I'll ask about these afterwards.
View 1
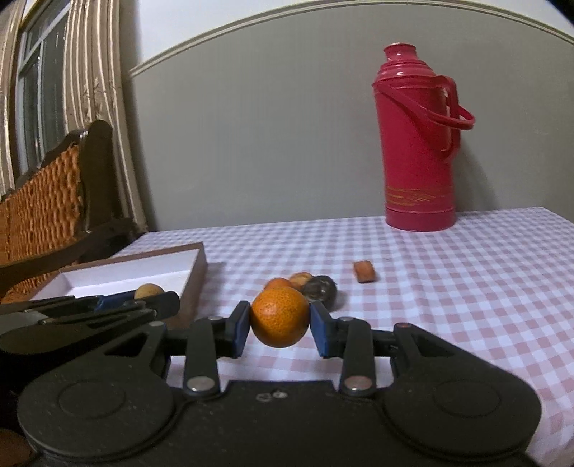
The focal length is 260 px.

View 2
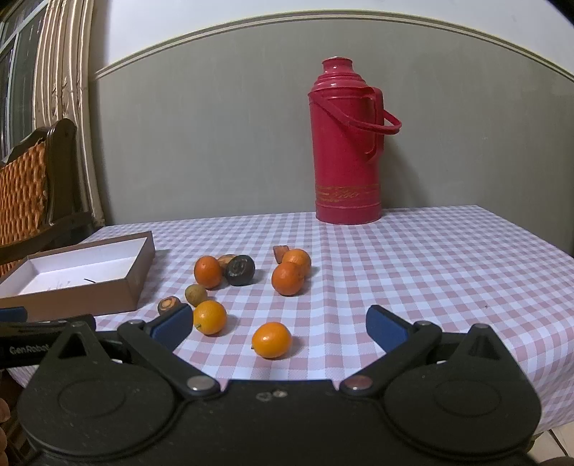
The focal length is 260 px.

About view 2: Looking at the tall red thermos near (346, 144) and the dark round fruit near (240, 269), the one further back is the tall red thermos.
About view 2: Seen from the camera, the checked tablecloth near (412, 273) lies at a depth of 31.8 centimeters.
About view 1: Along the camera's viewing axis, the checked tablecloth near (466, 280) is 26.4 centimeters out.
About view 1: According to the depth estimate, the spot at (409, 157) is 40.7 centimeters from the camera.
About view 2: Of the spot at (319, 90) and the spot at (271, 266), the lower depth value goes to the spot at (271, 266).
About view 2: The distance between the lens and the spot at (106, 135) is 68.1 centimeters.
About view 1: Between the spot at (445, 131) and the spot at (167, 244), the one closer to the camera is the spot at (445, 131).
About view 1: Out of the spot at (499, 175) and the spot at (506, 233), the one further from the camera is the spot at (499, 175).
